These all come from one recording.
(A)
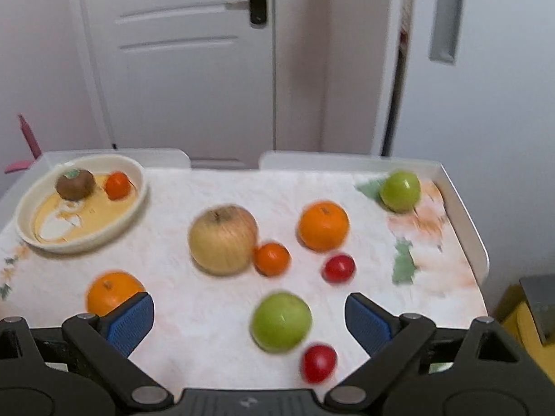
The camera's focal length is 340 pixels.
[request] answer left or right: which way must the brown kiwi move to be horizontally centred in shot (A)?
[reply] right
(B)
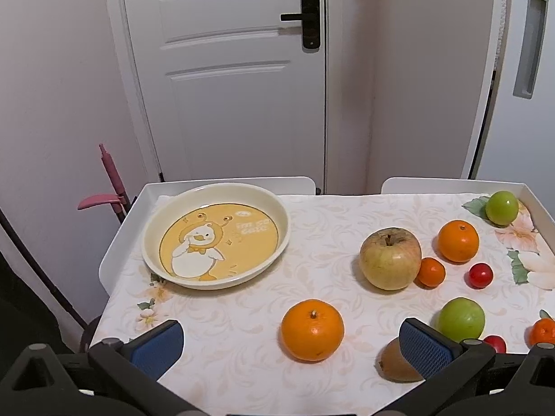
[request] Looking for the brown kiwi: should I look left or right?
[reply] right
